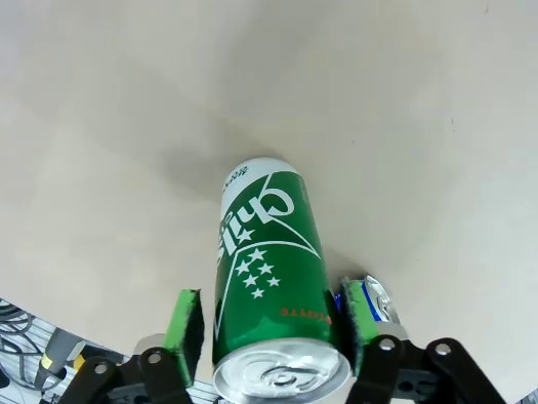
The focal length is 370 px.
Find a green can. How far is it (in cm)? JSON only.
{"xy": [278, 357], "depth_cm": 10.9}
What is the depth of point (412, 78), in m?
0.202
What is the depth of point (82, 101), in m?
0.195
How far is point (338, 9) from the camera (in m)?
0.179
